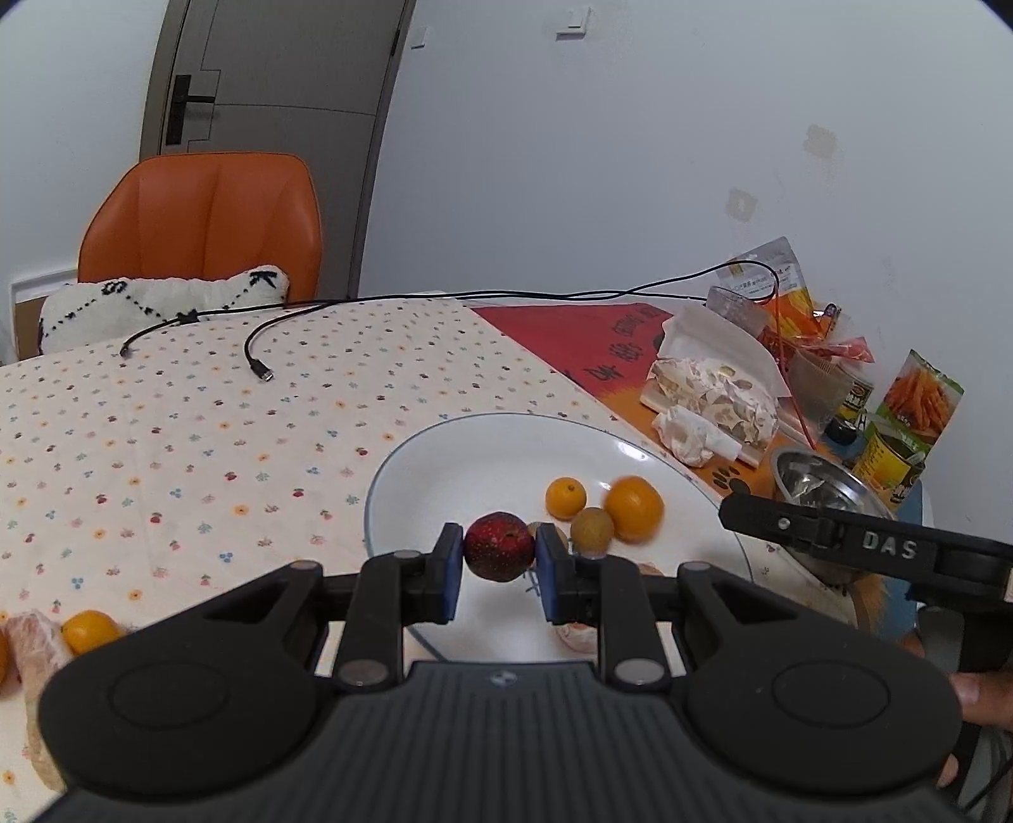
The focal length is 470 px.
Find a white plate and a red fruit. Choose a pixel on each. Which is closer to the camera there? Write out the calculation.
White plate: at (462, 470), depth ≈ 27.4 cm
Red fruit: at (497, 541), depth ≈ 14.0 cm
Comparison: 14.0 < 27.4
Closer to the camera: red fruit
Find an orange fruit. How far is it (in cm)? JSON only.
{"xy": [634, 504], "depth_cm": 25.9}
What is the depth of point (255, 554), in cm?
20.9
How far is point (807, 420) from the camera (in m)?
0.472
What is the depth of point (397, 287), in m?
1.562
